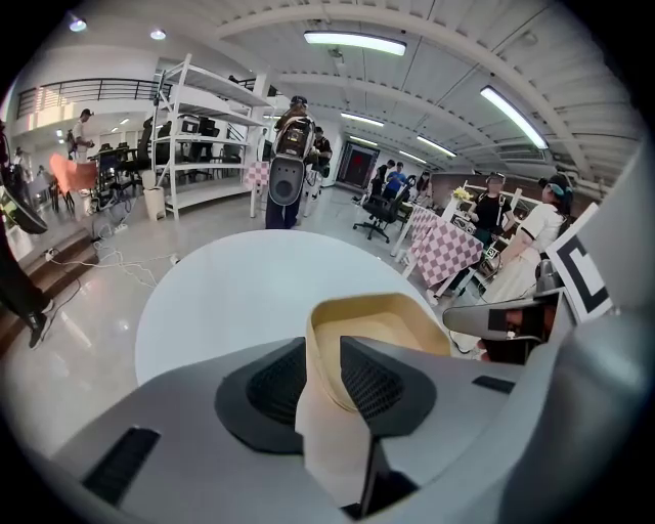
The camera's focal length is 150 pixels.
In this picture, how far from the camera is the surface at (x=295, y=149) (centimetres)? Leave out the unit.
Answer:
122.5
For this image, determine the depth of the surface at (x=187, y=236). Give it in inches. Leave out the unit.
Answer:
50.9
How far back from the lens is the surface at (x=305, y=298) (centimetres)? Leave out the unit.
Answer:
25.3
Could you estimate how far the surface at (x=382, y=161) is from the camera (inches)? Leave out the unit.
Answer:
201.0
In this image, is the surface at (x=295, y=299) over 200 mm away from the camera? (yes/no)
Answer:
yes
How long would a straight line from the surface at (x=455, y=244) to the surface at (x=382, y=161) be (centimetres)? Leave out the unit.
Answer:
562.6
